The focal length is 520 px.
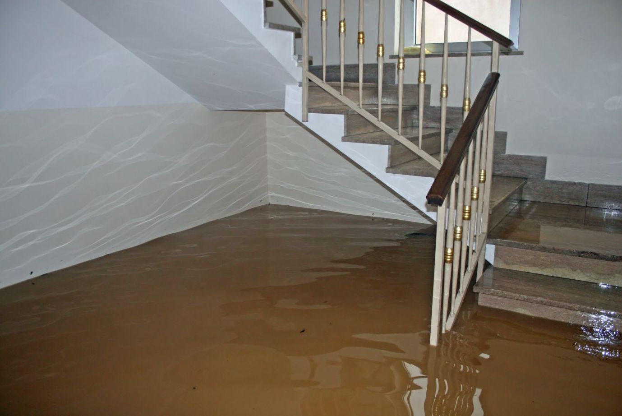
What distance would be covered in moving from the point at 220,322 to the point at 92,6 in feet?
6.52

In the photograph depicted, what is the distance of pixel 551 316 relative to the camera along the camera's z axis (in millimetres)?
2594

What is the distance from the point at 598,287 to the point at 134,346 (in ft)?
7.65

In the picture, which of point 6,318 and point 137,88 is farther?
point 137,88

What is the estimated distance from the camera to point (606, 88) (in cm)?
351

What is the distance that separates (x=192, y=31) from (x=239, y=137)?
6.33 ft

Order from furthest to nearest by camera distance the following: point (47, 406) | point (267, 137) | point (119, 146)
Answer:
point (267, 137) → point (119, 146) → point (47, 406)

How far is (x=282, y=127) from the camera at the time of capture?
16.9 ft

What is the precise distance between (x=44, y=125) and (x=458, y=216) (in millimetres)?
2538

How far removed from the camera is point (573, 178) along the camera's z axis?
3.71 m

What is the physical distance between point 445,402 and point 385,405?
0.24m

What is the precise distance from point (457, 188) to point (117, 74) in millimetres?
2400

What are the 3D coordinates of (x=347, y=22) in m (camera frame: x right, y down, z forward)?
(0.32, -1.62, 4.52)

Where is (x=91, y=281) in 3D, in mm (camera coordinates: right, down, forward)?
(-1372, 458, 3232)

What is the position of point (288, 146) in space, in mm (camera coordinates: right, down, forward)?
(-226, -613, 5191)

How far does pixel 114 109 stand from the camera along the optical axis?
143 inches

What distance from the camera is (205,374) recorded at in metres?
2.20

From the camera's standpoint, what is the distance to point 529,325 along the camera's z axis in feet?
8.45

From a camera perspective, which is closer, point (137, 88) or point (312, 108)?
point (312, 108)

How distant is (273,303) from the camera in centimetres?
289

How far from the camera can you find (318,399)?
6.67 ft

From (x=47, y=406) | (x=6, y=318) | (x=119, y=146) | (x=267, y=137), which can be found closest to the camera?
(x=47, y=406)

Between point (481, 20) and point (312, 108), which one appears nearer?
point (312, 108)
